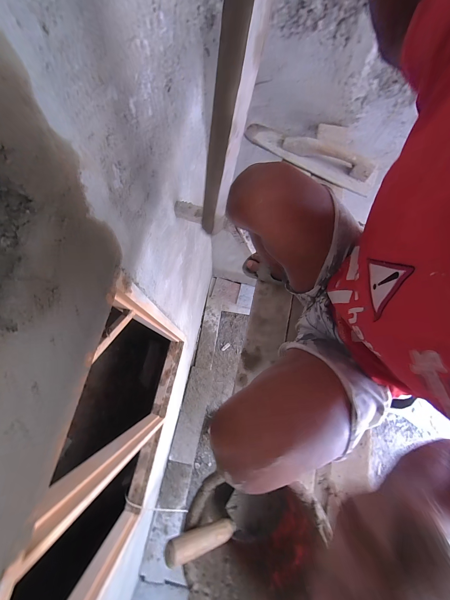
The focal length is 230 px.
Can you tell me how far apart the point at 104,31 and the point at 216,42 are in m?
0.57

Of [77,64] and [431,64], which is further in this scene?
[77,64]

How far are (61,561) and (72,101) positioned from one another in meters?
1.74

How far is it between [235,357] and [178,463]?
1.19 metres

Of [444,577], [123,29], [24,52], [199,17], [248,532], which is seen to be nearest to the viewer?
[444,577]

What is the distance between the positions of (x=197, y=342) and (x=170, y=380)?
39.14 inches

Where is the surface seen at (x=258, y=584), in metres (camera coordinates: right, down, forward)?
(0.061, 0.525, 0.428)

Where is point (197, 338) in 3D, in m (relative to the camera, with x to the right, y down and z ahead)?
(-0.305, 0.429, 2.607)

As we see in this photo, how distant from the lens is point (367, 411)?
328 mm

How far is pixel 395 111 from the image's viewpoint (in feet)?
2.82

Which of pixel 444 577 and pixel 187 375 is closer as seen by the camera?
pixel 444 577

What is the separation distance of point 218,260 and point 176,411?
158.6 centimetres

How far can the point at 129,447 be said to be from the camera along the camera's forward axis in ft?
3.21

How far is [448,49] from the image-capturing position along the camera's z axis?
9.24 inches

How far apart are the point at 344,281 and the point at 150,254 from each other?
21.82 inches

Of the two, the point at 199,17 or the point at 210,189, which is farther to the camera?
the point at 199,17

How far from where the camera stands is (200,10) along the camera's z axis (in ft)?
2.21

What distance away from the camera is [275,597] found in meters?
0.41

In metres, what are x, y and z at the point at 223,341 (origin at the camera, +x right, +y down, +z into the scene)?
(-0.020, 0.476, 2.669)

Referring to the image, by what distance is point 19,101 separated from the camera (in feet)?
0.80

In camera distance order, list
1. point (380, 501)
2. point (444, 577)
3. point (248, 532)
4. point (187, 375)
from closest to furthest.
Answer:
point (444, 577) → point (380, 501) → point (248, 532) → point (187, 375)

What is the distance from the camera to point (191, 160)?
91.6cm

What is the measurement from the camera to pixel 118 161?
463 millimetres
